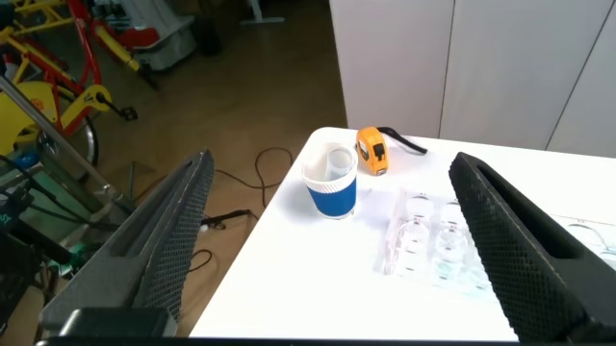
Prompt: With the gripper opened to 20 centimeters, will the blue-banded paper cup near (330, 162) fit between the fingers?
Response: Yes

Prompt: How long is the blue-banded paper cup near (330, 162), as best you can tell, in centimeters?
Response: 10.3 centimeters

